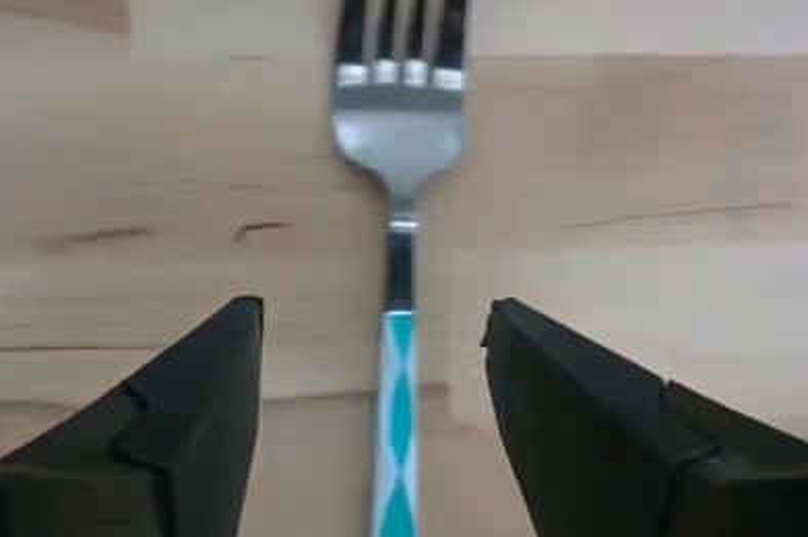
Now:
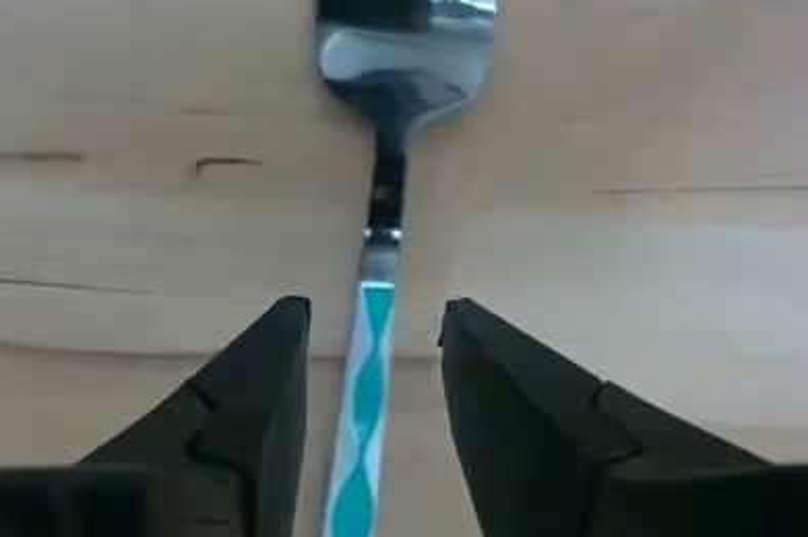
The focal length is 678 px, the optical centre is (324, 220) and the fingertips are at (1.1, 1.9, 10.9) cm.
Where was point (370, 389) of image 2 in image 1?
[402, 413]
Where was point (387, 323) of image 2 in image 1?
[410, 348]
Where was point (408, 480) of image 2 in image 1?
[445, 500]
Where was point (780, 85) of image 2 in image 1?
[681, 135]
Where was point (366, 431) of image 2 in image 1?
[403, 448]
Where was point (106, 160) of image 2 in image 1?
[166, 232]
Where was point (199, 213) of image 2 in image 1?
[245, 272]
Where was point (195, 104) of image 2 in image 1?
[237, 181]
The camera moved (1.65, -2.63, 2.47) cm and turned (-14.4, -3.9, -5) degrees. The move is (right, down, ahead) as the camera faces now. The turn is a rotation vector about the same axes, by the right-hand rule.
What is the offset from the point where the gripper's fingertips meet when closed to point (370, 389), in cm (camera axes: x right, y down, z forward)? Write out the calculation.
Same point in image 1: (402, 413)
Lens distortion: small
With the camera's turn undone = (402, 413) rotated by (14.4, 3.9, 5) degrees = (436, 247)
Disparity in y = 247 - 389 = -142 px
Pixels from centre = 247 - 220 = 27 px
Depth = (focal length * move down - pixels from centre * move ahead) / disparity = (678 * (-2.63) - 27 * 2.47) / (-142) = (-1783.14 - 66.69) / (-142) = -1849.83 / (-142) = 13.0 cm
Right of the camera = (x - centre x) * depth / focal length = (370 - 324) * 13.0 / 678 = 0.9 cm
Down from the camera = (y - centre y) * depth / focal length = (389 - 220) * 13.0 / 678 = 3.2 cm
Offset = (right, down, depth) - fingertips = (0.9, 3.2, 13.0) - (1.1, 1.9, 10.9) = (-0.2, 1.3, 2.1) cm
Between the fingers? no
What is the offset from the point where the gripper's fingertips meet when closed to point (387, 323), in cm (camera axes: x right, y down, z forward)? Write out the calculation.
Same point in image 1: (410, 348)
Lens distortion: small
With the camera's turn undone = (410, 348) rotated by (14.4, 3.9, 5) degrees = (452, 186)
Disparity in y = 186 - 323 = -137 px
Pixels from centre = 186 - 220 = -34 px
Depth = (focal length * move down - pixels from centre * move ahead) / disparity = (678 * (-2.63) - (-34) * 2.47) / (-137) = (-1783.14 - (-83.98)) / (-137) = -1699.16 / (-137) = 12.4 cm
Right of the camera = (x - centre x) * depth / focal length = (387 - 324) * 12.4 / 678 = 1.2 cm
Down from the camera = (y - centre y) * depth / focal length = (323 - 220) * 12.4 / 678 = 1.9 cm
Offset = (right, down, depth) - fingertips = (1.2, 1.9, 12.4) - (1.1, 1.9, 10.9) = (0.1, 0.0, 1.5) cm
Between the fingers? maybe
